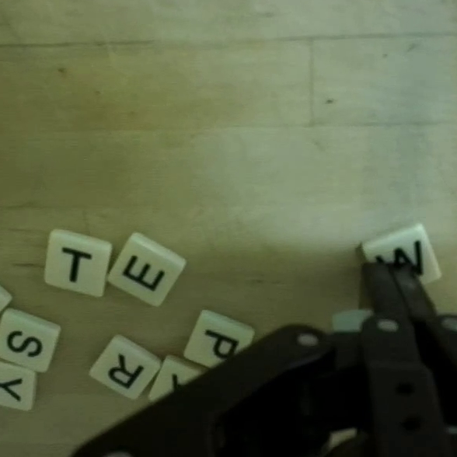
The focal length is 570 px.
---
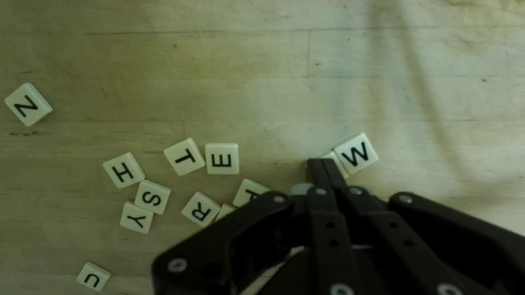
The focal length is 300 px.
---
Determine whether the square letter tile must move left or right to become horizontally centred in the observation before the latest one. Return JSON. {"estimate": "right"}
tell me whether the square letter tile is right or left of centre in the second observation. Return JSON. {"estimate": "left"}
